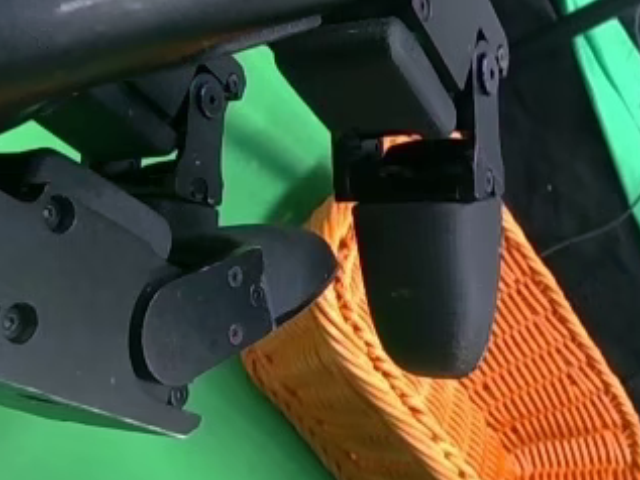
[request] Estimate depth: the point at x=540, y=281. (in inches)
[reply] ~18.3 inches
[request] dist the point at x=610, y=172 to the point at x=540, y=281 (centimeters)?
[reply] ~41.0 centimeters
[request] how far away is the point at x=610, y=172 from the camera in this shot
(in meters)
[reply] ~0.822 meters
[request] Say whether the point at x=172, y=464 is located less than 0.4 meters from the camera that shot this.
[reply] yep
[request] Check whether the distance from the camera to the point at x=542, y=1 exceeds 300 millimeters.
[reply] yep
